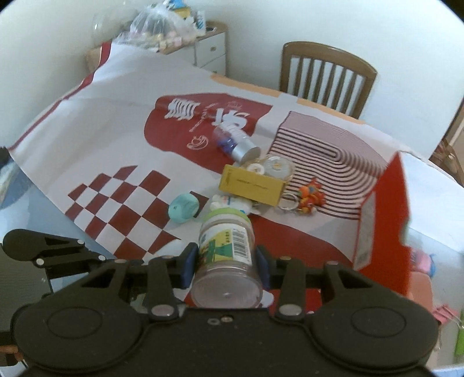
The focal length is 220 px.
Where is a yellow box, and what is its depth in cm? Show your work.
Position in the image: (240, 182)
Opposite edges: (221, 177), (281, 194)
Size in the image = √((281 - 221)² + (194 - 177)²) = 62 px
Actual size ≈ 7.0 cm
Depth = focal length × actual size / size in the image = 220 × 7.0 / 62 = 24.8 cm
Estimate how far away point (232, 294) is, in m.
0.107
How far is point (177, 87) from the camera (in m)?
0.457
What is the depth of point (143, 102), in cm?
41.8
